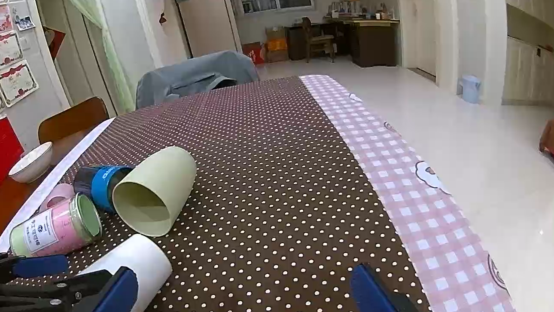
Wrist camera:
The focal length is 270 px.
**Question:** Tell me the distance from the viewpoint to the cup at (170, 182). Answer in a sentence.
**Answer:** The cup at (170, 182) sits 0.280 m from the camera.

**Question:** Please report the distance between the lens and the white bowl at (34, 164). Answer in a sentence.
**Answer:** In this image, the depth of the white bowl at (34, 164) is roughly 0.544 m.

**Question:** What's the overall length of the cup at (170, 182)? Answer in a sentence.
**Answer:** The length of the cup at (170, 182) is about 0.116 m.

